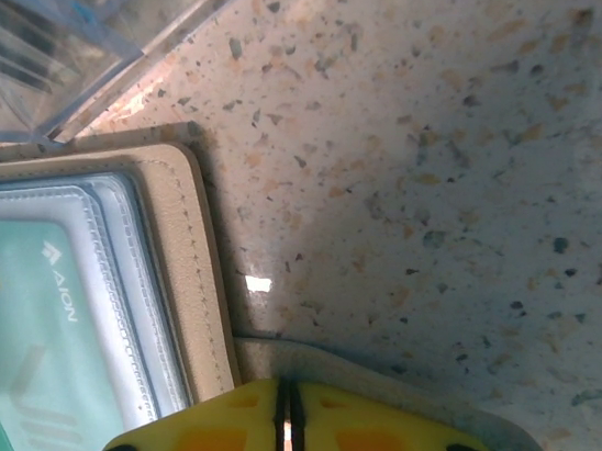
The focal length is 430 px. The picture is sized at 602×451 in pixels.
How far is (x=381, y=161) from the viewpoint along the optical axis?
0.07 meters

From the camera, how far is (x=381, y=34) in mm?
63

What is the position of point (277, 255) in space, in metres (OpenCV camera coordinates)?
(-0.005, 0.006, 0.081)

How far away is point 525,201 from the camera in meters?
0.06

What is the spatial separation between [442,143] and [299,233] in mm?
28

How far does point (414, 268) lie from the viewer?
0.07 metres

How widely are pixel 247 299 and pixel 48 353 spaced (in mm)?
50

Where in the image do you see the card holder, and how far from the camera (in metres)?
(176, 259), 0.083 metres

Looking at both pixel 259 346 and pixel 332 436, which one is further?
pixel 259 346

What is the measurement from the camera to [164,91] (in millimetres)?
77

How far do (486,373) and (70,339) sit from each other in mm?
85

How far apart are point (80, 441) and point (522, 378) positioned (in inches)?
4.03

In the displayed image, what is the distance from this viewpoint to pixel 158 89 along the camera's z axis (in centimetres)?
7.7

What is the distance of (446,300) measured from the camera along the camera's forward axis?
7.4cm

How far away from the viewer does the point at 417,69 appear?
6.3 cm

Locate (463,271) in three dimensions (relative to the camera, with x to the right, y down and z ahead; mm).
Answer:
(26, 8, 71)
